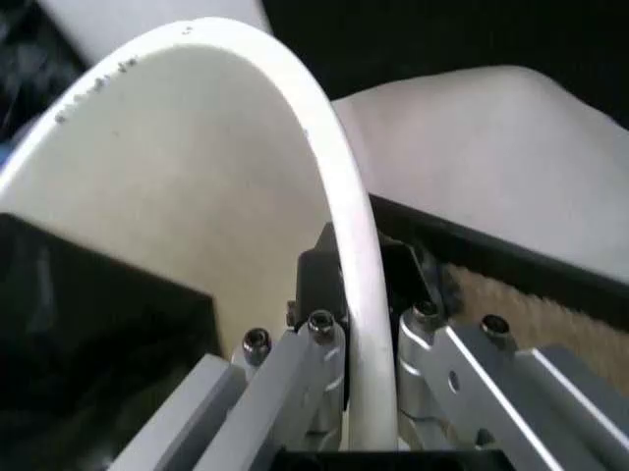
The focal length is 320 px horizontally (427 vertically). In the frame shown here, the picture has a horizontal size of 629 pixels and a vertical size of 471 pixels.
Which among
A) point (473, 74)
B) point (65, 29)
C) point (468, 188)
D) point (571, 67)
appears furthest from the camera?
point (65, 29)

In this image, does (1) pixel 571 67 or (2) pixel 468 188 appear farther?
(2) pixel 468 188

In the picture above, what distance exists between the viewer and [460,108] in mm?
256

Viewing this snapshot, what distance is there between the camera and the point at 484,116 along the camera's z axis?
0.817ft

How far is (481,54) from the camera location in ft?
0.684

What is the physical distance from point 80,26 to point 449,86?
25.46 inches

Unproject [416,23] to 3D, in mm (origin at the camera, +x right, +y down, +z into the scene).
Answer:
(70, -105, 206)

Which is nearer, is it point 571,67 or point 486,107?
point 571,67

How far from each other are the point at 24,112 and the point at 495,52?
0.749 metres

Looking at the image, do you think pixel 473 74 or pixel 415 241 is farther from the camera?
pixel 415 241

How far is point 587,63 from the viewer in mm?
167

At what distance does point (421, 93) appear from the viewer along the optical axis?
269 millimetres

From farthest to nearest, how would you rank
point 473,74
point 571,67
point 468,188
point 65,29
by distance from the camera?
point 65,29 → point 468,188 → point 473,74 → point 571,67

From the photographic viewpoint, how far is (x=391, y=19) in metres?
0.209

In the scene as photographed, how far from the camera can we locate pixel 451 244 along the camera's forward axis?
360 mm

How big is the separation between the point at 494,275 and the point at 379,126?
18.4 cm

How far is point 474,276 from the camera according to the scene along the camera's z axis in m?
0.368

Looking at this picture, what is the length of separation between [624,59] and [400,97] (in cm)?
15.2

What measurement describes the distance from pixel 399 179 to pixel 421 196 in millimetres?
28

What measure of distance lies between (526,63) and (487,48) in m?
0.024

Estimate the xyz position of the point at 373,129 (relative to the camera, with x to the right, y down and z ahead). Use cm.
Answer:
(6.6, -8.4, 32.7)

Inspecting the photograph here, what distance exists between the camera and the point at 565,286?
311 millimetres

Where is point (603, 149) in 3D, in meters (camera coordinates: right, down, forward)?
(0.203, -0.045, 0.215)
